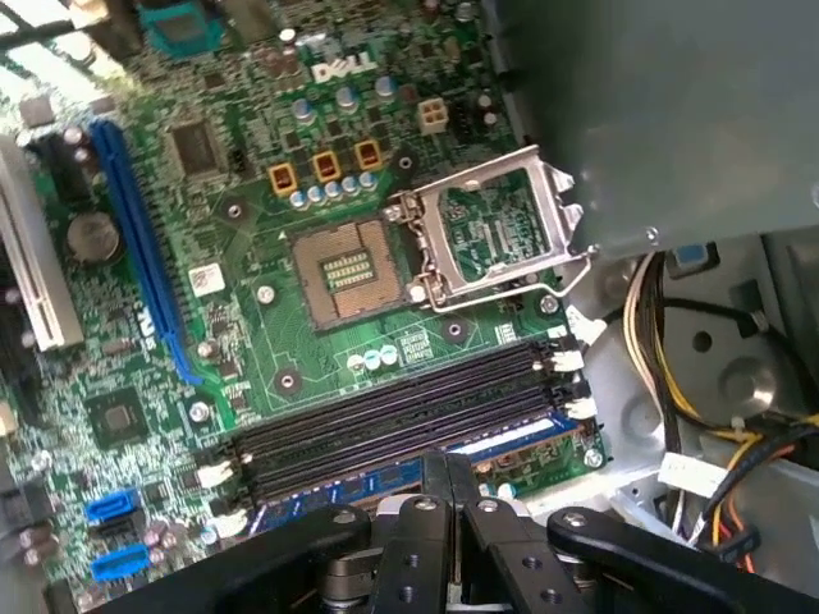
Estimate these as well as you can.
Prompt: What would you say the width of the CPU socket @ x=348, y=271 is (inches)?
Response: Close to 1.6 in.

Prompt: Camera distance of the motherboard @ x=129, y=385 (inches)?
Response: I'd estimate 8.3 in.

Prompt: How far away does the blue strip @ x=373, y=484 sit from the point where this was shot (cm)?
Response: 20.2 cm.

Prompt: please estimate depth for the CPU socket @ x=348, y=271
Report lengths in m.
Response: The depth is 0.217 m.

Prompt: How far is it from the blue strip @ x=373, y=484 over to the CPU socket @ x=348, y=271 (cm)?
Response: It comes to 8.8 cm.

